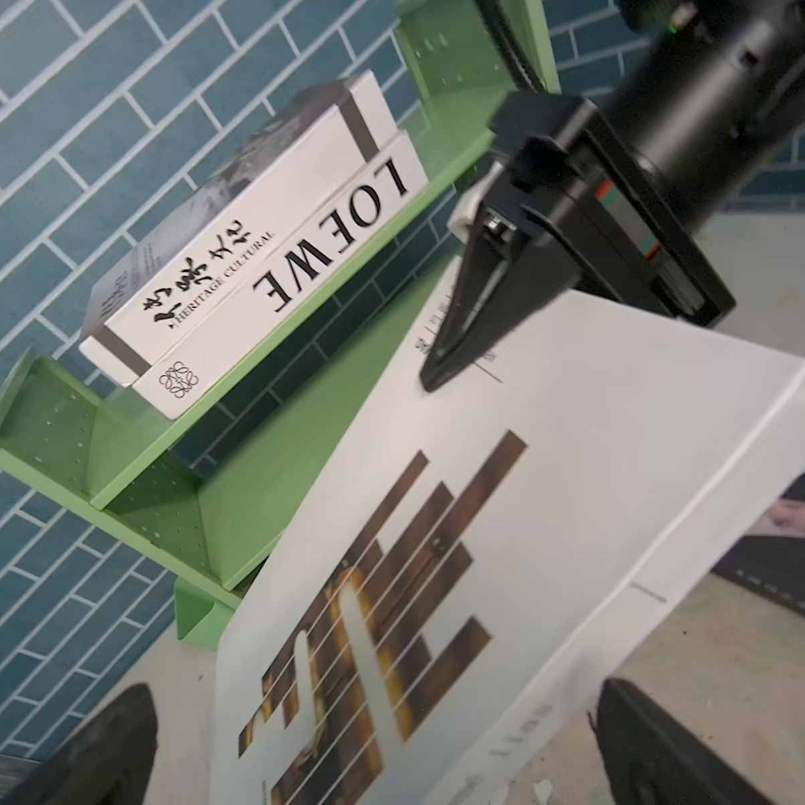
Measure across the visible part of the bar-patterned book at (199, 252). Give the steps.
True size ~ 27.4 cm
Edge pixels: (88, 357), (378, 85)
Size in the image = sqrt((378 - 88)**2 + (357 - 85)**2) = 398 px
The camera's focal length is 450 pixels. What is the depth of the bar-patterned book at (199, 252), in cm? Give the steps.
Distance = focal length * true size / size in the image = 450 * 27.4 / 398 = 31.0 cm
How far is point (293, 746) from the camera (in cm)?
18.9
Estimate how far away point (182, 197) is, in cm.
52.0
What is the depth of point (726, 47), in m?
0.126
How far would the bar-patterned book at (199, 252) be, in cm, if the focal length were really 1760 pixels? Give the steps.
Distance = focal length * true size / size in the image = 1760 * 27.4 / 398 = 121.2 cm
